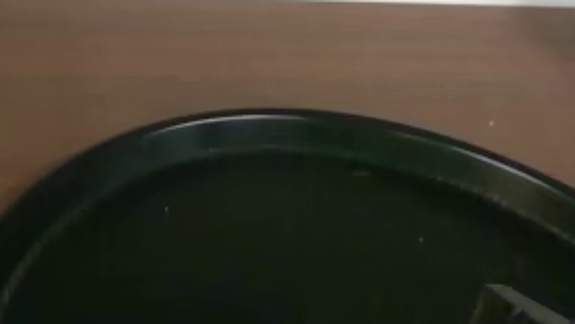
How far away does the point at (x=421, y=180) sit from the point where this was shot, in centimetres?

roughly 43.5 cm

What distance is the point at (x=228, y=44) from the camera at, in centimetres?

roughly 55.1 cm

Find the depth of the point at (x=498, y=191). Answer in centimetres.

roughly 42.7 cm

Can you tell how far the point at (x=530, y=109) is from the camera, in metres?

roughly 0.545 m

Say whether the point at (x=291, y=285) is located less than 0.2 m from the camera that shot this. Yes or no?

no

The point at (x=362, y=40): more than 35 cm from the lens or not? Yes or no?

yes

